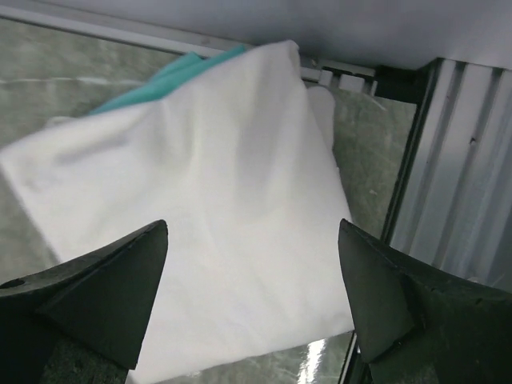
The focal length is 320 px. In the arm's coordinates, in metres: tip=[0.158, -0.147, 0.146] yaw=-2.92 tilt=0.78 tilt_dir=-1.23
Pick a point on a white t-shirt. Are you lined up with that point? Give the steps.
White t-shirt: pixel (200, 216)
Going straight down, the gripper lands at: (270, 203)
Gap right in the image ~ -0.055 m
Gap up in the image ~ -0.011 m
Image right, in the arm's axes = (cos(yaw), sin(yaw)) = (cos(-2.92), sin(-2.92)) = (-0.976, -0.220)
Image up, in the arm's axes = (-sin(yaw), cos(yaw)) = (0.220, -0.976)
Move = gap right * image right + gap up * image up = -0.055 * (-0.976, -0.220) + (-0.011) * (0.220, -0.976) = (0.051, 0.023) m
Goal = tip + move = (0.158, -0.147) + (0.051, 0.023) = (0.209, -0.124) m
Distance to move = sqrt(0.051**2 + 0.023**2) = 0.056 m
Lined up (within 0.02 m)? 0.056 >= 0.02, so no
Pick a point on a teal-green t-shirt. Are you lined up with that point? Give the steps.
Teal-green t-shirt: pixel (172, 74)
Going straight down, the gripper lands at: (270, 203)
Gap right in the image ~ -0.088 m
Gap up in the image ~ 0.106 m
Image right, in the arm's axes = (cos(yaw), sin(yaw)) = (cos(-2.92), sin(-2.92)) = (-0.976, -0.220)
Image up, in the arm's axes = (-sin(yaw), cos(yaw)) = (0.220, -0.976)
Move = gap right * image right + gap up * image up = -0.088 * (-0.976, -0.220) + 0.106 * (0.220, -0.976) = (0.109, -0.084) m
Goal = tip + move = (0.158, -0.147) + (0.109, -0.084) = (0.267, -0.231) m
Distance to move = sqrt(0.109**2 + (-0.084)**2) = 0.138 m
Lined up (within 0.02 m)? 0.138 >= 0.02, so no
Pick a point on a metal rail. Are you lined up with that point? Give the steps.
Metal rail: pixel (448, 160)
Going straight down, the gripper lands at: (270, 203)
Gap right in the image ~ 0.149 m
Gap up in the image ~ 0.032 m
Image right, in the arm's axes = (cos(yaw), sin(yaw)) = (cos(-2.92), sin(-2.92)) = (-0.976, -0.220)
Image up, in the arm's axes = (-sin(yaw), cos(yaw)) = (0.220, -0.976)
Move = gap right * image right + gap up * image up = 0.149 * (-0.976, -0.220) + 0.032 * (0.220, -0.976) = (-0.138, -0.064) m
Goal = tip + move = (0.158, -0.147) + (-0.138, -0.064) = (0.020, -0.211) m
Distance to move = sqrt((-0.138)**2 + (-0.064)**2) = 0.152 m
Lined up (within 0.02 m)? 0.152 >= 0.02, so no
